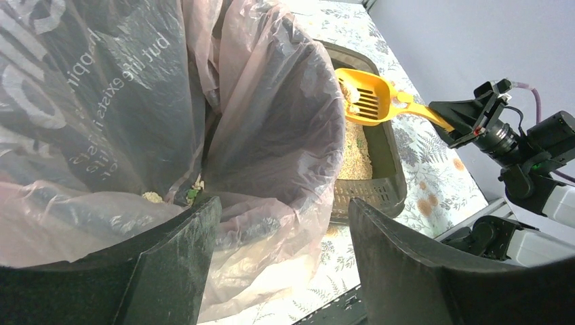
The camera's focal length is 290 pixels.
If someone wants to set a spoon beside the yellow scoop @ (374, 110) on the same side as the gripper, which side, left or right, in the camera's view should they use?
left
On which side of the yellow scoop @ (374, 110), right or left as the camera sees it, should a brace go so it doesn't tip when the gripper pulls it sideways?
left
